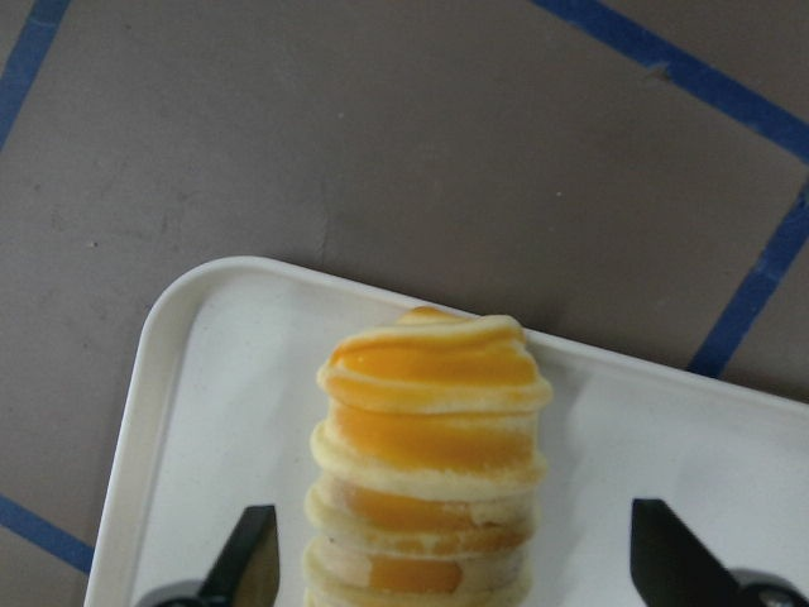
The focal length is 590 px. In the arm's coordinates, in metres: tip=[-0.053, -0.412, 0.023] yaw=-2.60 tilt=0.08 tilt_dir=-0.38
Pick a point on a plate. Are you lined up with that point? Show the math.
Plate: pixel (225, 404)
Where the gripper would land: (450, 515)
Offset right in the image ≈ -0.071 m
Offset up in the image ≈ 0.025 m
Image right, in the arm's axes = (cos(yaw), sin(yaw)) = (cos(-2.60), sin(-2.60)) = (-0.857, -0.516)
Image up, in the arm's axes = (-sin(yaw), cos(yaw)) = (0.516, -0.857)
Move = offset right × image right + offset up × image up = -0.071 × (-0.857, -0.516) + 0.025 × (0.516, -0.857) = (0.074, 0.015) m
Target = tip + move = (-0.053, -0.412) + (0.074, 0.015) = (0.021, -0.397) m
Length of the move = √(0.074² + 0.015²) = 0.076 m
Lined up (within 0.02 m)? 0.076 ≥ 0.02, so no
